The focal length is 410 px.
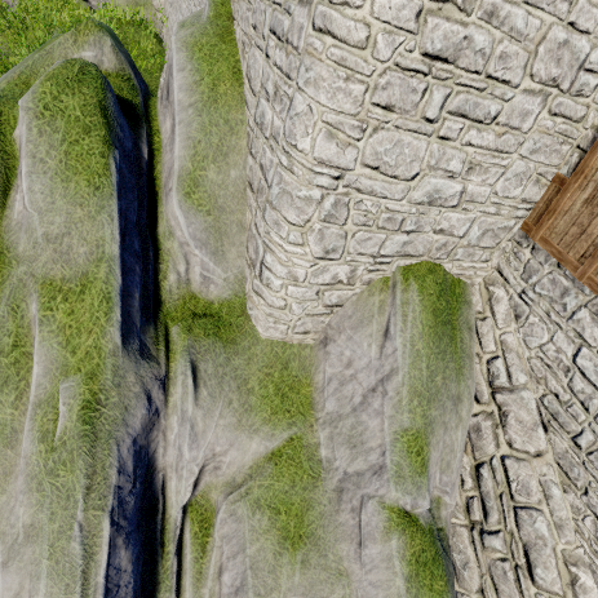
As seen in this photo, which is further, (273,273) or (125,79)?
(125,79)

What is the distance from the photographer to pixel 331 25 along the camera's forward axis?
14.0 ft

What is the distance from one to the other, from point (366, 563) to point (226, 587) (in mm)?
2266

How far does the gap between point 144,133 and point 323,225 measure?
3.87 m

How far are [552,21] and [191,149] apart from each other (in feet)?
16.9

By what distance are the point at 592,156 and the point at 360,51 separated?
3.74 metres

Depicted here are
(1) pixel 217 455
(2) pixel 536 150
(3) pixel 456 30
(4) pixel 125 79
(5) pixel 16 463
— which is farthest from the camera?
(4) pixel 125 79

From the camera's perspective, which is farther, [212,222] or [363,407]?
[212,222]

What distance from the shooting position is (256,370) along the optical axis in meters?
6.81

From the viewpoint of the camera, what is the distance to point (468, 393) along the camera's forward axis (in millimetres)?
6531

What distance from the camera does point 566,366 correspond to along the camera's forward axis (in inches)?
232

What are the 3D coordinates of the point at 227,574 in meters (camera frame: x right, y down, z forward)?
(-1.07, 4.25, 6.39)

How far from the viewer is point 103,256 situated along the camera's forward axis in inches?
219

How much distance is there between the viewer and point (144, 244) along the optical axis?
6.55m

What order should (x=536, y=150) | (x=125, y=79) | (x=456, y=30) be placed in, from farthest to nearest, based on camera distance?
(x=125, y=79), (x=536, y=150), (x=456, y=30)

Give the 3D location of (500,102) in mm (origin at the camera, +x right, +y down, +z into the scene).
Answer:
(2503, -2420, 4969)

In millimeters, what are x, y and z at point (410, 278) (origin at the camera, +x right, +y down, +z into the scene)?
(1746, -314, 6304)

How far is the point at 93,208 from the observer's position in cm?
568

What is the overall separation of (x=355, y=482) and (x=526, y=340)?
3.61 meters

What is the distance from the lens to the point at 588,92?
522 cm

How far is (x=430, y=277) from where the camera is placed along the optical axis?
21.2 feet

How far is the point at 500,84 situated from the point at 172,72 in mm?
5319

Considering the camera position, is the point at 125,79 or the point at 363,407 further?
the point at 125,79
